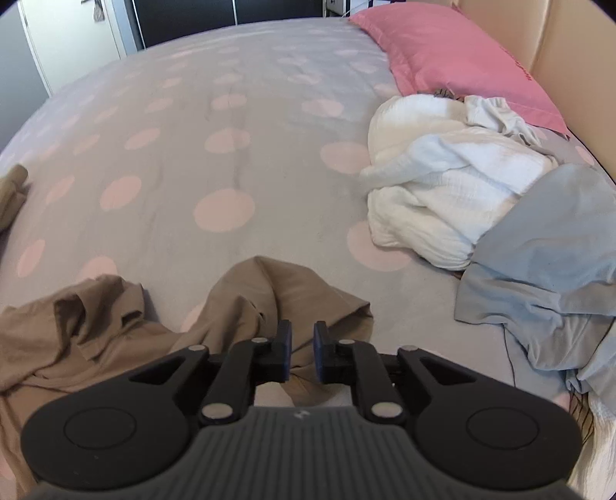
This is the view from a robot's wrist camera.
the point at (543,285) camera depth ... 21cm
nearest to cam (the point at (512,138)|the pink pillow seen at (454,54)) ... The point at (512,138)
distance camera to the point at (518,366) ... 21cm
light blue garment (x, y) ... (546,261)
